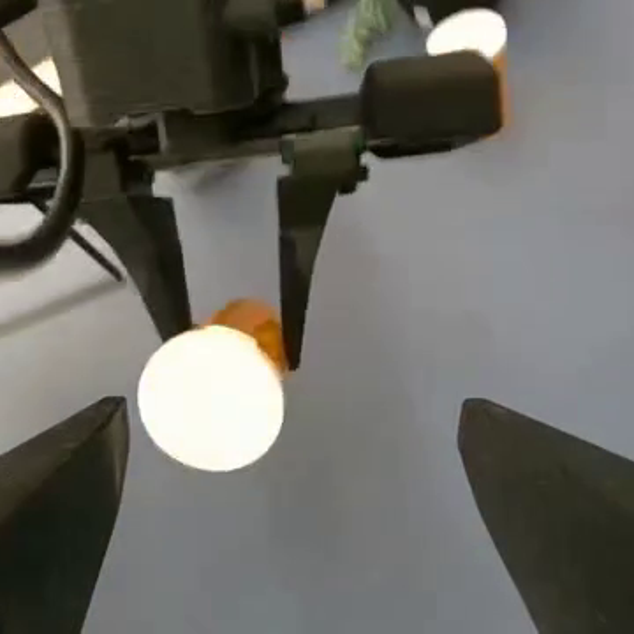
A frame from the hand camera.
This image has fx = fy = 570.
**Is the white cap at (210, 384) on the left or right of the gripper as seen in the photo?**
Left

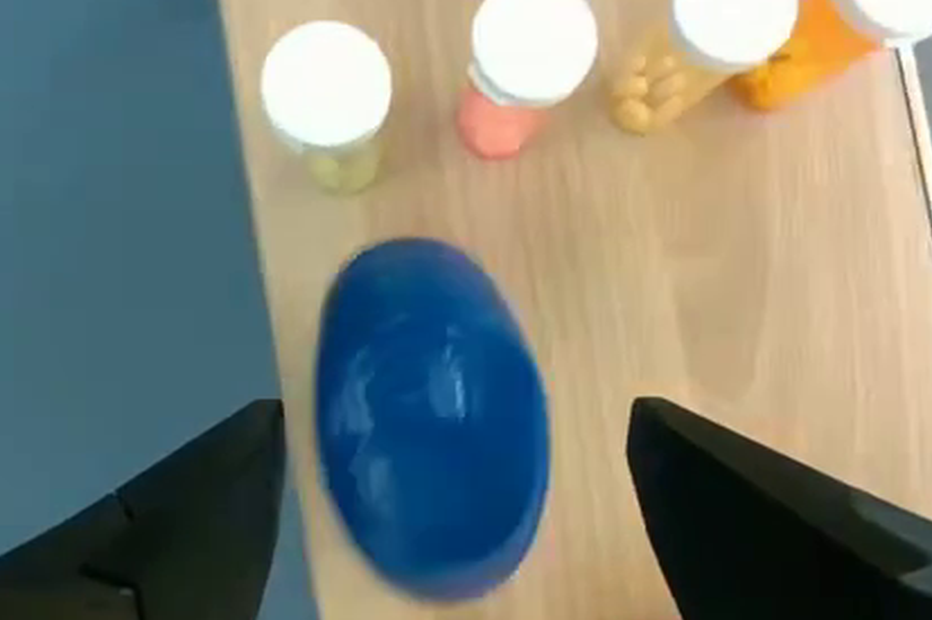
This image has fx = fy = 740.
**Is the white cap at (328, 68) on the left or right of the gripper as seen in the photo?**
Left

